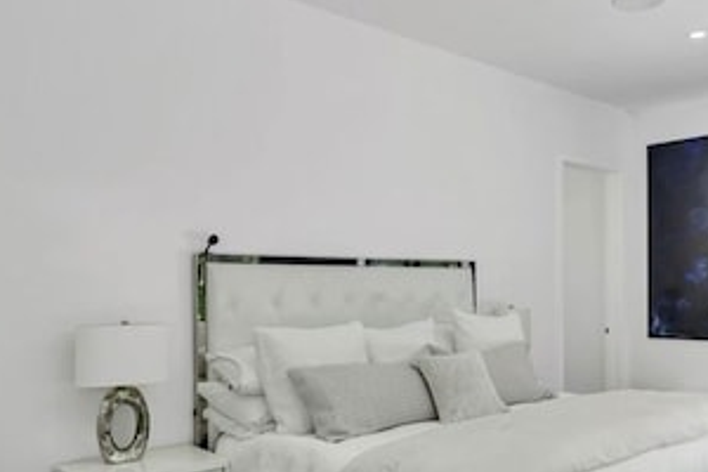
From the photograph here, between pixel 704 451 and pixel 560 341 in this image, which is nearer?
pixel 704 451

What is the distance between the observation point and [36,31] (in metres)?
3.40

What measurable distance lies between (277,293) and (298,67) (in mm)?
1247

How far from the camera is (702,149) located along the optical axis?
548 centimetres

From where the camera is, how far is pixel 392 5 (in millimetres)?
4085

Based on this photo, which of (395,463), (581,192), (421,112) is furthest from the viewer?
(581,192)

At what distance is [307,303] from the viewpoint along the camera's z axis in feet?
13.2

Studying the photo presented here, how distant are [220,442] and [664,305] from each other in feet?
12.8

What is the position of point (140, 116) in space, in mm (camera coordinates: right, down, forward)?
(-932, -529, 3609)

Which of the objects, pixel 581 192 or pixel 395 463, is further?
pixel 581 192

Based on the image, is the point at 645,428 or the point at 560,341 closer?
the point at 645,428

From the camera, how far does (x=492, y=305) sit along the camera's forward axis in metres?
4.98

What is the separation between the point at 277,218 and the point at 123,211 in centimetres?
78

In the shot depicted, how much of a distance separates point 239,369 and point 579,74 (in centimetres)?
326

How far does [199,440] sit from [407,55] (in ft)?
8.45

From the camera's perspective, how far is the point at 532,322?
5.22 metres

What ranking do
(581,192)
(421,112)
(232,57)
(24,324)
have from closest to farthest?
1. (24,324)
2. (232,57)
3. (421,112)
4. (581,192)

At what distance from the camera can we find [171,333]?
11.9 ft

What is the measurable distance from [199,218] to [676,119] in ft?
13.3

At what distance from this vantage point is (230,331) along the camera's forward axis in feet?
12.2

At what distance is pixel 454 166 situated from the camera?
4858 mm

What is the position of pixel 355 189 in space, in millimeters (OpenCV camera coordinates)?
(37, -260, 4335)

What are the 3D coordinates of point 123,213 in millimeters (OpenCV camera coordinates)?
(-994, -85, 3532)
